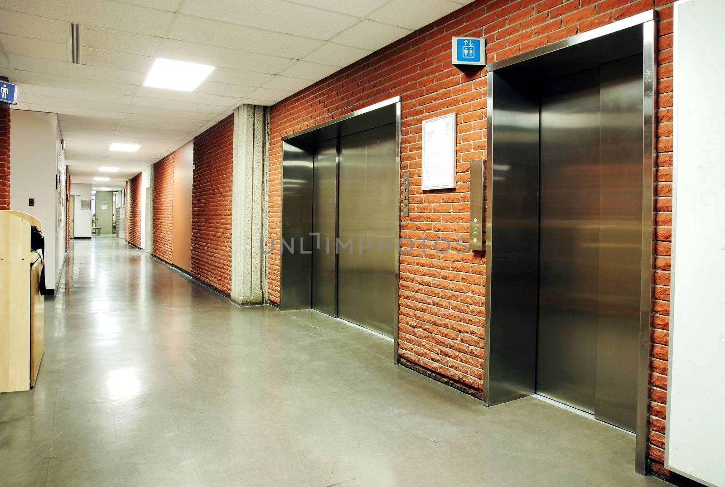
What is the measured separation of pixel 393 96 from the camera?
4.31 meters

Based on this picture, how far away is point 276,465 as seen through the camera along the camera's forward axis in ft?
8.09

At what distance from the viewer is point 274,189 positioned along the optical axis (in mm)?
6809

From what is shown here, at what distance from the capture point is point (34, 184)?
7.08 metres

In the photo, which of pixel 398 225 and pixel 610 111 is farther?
pixel 398 225

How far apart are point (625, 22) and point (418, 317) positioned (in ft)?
8.21

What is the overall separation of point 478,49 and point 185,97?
4.44 metres

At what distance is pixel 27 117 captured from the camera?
277 inches

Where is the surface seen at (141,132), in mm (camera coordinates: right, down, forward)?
(-4282, -2152, 9211)

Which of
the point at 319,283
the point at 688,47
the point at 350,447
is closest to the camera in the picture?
the point at 688,47

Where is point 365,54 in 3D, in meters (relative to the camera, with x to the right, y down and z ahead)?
(0.03, -1.85, 4.63)

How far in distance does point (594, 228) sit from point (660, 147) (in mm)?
862

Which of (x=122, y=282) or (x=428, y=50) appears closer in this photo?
(x=428, y=50)

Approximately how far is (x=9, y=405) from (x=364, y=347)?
9.48 feet

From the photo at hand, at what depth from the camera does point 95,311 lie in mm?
6344

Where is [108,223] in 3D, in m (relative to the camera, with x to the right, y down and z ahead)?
(-16.75, -1.31, 31.28)

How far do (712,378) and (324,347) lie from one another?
3.30 m

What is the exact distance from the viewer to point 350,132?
5723 mm

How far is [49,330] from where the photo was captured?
5301 millimetres

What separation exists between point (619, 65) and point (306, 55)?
9.40ft

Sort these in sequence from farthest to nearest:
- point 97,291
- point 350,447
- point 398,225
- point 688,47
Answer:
point 97,291 > point 398,225 > point 350,447 > point 688,47

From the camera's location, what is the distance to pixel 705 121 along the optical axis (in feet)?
7.06

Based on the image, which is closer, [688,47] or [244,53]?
[688,47]
